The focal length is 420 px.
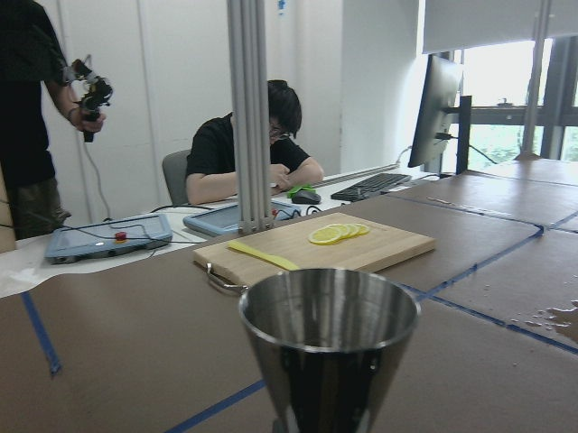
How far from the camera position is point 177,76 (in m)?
2.626

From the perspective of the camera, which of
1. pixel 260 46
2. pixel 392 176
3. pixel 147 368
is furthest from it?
pixel 392 176

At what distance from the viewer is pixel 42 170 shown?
146.2 cm

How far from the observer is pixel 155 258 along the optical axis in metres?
0.715

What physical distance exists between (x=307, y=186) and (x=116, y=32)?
1.570 metres

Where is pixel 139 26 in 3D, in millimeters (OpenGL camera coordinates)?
(-868, 1115, -2426)

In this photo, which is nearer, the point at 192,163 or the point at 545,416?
the point at 545,416

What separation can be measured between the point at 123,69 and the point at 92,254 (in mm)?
1772

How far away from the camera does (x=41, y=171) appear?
1.458 meters

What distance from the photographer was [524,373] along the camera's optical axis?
388 mm

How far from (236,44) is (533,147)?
125.9 centimetres

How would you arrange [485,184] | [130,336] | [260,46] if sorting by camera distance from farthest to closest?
1. [485,184]
2. [260,46]
3. [130,336]

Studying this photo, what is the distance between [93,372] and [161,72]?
245.3 cm

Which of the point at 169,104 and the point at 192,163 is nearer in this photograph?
the point at 192,163

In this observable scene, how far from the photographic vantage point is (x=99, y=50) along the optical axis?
2322 mm

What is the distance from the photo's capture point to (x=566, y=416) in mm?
335

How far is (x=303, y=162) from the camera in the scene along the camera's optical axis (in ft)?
5.781

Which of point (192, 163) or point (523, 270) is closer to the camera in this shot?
point (523, 270)

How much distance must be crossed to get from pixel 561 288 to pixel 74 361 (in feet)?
1.950

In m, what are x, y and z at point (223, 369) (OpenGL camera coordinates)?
(-0.065, -0.149, -0.416)

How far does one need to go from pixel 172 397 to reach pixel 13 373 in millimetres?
180

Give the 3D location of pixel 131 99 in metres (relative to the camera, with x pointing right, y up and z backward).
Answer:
(-0.936, 0.707, -2.484)

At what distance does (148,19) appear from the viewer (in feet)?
8.036
